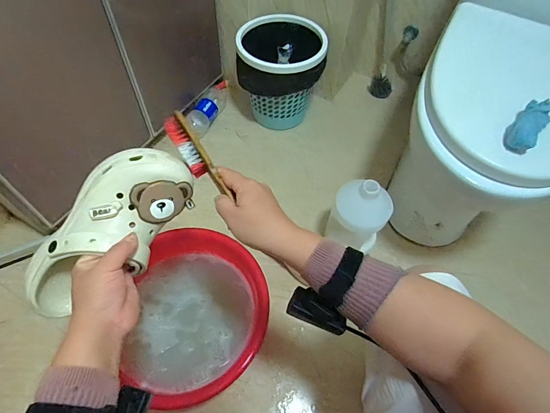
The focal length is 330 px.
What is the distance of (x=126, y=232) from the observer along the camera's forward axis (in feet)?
1.34

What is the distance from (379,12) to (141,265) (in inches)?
44.21

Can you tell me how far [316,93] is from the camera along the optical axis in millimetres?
1198

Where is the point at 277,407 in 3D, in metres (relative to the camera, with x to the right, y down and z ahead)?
(0.005, 0.433, 0.716)

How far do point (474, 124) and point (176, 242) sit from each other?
3.316 ft

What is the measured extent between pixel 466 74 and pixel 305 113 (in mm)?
535

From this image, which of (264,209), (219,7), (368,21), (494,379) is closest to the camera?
(494,379)

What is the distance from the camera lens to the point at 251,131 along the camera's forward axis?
112.7cm

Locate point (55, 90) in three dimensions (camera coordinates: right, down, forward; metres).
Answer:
(-0.502, -0.264, 0.765)

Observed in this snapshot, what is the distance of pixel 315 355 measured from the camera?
0.78 m

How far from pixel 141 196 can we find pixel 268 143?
2.385 feet

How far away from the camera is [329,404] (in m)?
0.71

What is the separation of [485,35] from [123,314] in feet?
3.70

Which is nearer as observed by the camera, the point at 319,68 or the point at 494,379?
the point at 494,379

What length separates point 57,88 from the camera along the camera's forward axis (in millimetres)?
765

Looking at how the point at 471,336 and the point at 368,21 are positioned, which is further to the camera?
the point at 368,21

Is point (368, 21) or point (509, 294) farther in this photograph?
point (368, 21)

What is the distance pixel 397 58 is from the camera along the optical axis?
118.4 cm

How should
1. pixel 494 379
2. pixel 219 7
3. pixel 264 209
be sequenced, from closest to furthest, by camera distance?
pixel 494 379 → pixel 264 209 → pixel 219 7

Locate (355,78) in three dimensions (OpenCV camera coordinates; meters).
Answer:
(0.309, -0.487, 1.271)

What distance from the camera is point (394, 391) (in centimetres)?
39.7

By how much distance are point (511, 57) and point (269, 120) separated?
698mm

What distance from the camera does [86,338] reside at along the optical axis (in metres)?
0.32
